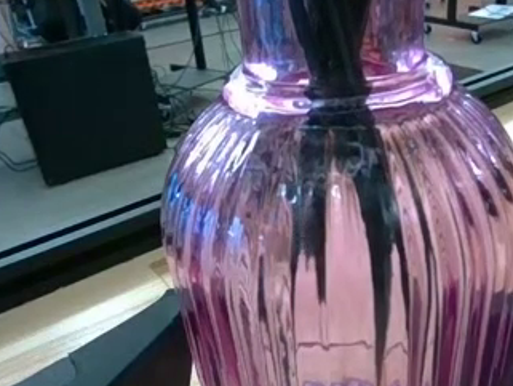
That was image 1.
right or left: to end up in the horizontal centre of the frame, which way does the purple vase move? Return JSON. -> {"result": "left"}
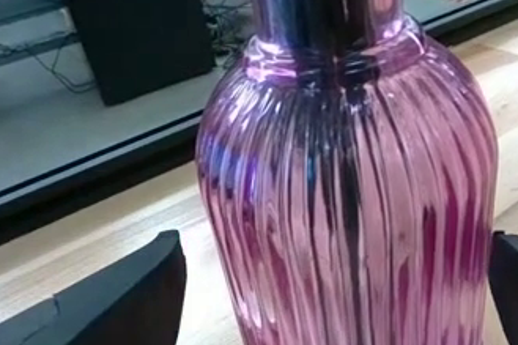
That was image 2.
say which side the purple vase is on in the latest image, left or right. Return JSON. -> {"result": "right"}
